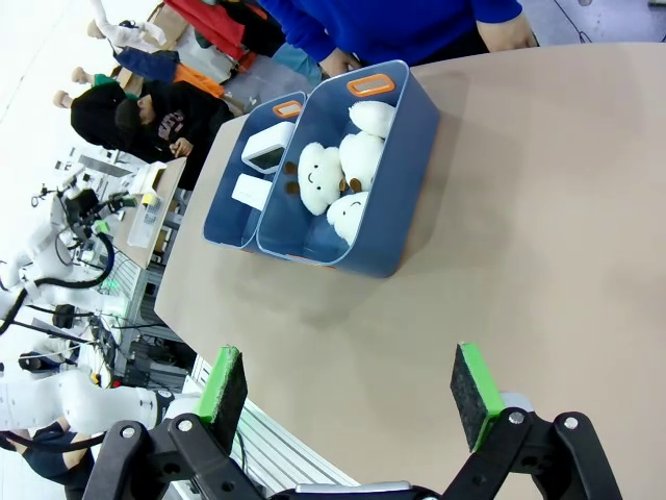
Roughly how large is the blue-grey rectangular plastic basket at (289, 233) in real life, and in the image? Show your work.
Actual span ≈ 29.6 cm
Edge pixels: (322, 264), (381, 63)
Span in pixels = √((381 - 322)² + (264 - 63)²) = 209 px
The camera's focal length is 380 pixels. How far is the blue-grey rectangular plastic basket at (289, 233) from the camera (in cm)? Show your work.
Depth = focal length × actual span / span in pixels = 380 × 29.6 / 209 = 53.8 cm
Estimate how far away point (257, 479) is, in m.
0.728
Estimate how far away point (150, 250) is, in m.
1.694
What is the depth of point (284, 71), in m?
2.962
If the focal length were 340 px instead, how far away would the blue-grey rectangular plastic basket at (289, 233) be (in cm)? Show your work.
Depth = focal length × actual span / span in pixels = 340 × 29.6 / 209 = 48.2 cm
